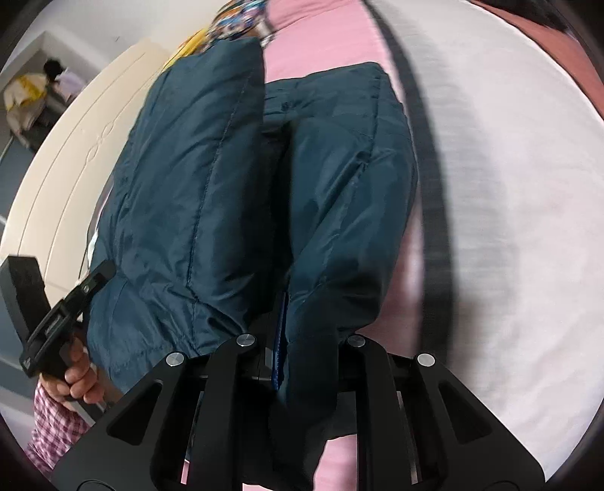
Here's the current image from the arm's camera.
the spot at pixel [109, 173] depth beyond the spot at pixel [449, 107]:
67.7 centimetres.
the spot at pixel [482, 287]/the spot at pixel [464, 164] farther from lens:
The spot at pixel [464, 164].
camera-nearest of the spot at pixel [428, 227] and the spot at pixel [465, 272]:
The spot at pixel [465, 272].
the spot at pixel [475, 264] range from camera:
12.0 centimetres.
